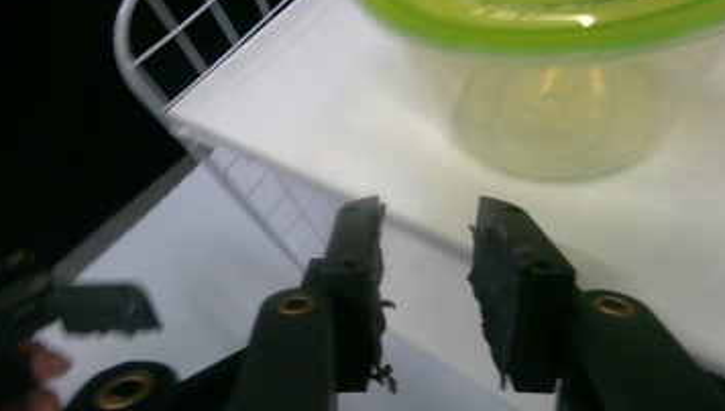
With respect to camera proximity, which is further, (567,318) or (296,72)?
(296,72)

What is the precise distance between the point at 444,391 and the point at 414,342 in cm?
3.8

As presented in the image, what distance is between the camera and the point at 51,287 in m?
0.185

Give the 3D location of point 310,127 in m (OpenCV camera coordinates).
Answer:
(-0.022, -0.033, 0.190)

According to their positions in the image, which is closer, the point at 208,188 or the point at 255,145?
the point at 255,145

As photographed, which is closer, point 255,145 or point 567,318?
point 567,318

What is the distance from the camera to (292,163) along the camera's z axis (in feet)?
0.588

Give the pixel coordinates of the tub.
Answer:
(565,102)

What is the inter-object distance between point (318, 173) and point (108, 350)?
1.115ft

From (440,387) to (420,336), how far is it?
3.6 cm

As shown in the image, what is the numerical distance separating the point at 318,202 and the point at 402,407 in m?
0.202

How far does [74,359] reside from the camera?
0.407 meters

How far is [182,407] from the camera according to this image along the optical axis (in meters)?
0.062

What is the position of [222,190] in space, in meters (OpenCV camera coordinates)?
(-0.148, -0.016, 0.481)

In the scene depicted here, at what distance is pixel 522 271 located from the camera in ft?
0.234

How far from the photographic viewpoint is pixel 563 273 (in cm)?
6.8

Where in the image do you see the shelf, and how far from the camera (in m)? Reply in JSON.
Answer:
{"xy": [341, 102], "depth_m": 0.195}

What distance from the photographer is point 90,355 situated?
0.403 m

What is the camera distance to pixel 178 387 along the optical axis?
0.063 m
